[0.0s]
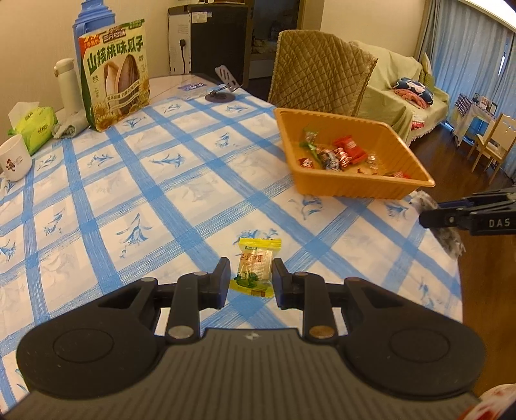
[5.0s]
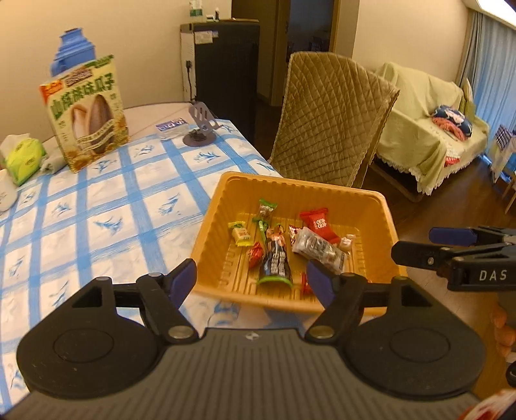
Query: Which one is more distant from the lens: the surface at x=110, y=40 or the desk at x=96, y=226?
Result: the surface at x=110, y=40
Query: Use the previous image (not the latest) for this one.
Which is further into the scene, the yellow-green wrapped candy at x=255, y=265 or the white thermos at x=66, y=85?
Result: the white thermos
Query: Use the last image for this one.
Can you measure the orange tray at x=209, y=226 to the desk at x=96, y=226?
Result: 23.3cm
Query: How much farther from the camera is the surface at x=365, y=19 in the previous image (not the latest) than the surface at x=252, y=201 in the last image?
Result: 127.8cm
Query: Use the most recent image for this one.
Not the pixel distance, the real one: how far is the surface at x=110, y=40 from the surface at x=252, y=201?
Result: 109.1cm
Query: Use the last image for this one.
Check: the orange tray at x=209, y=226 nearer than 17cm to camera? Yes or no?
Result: no
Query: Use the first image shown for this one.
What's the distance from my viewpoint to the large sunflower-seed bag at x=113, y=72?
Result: 43.0cm
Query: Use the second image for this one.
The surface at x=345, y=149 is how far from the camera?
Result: 75.4cm
